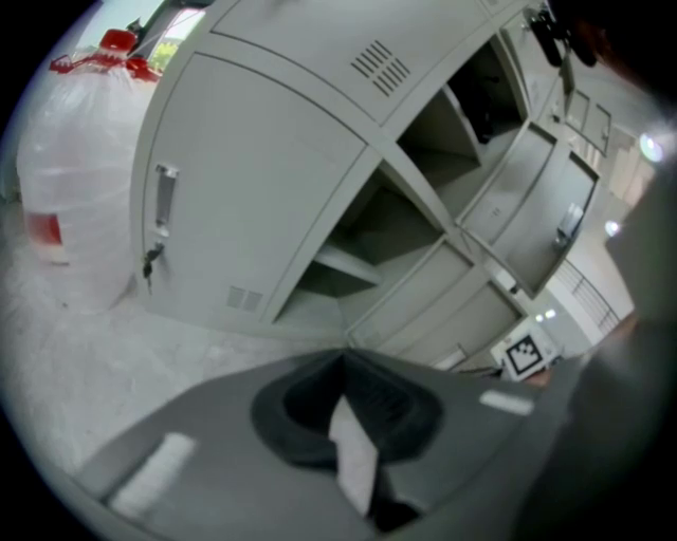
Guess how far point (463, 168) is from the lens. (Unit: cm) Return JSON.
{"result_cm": 33.7}

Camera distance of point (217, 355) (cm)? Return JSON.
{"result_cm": 29.3}

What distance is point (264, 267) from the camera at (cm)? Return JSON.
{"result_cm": 26.9}

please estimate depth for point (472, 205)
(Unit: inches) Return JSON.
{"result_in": 11.4}

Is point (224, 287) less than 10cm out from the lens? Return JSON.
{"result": false}

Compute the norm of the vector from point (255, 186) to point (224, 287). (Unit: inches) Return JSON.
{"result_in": 8.0}

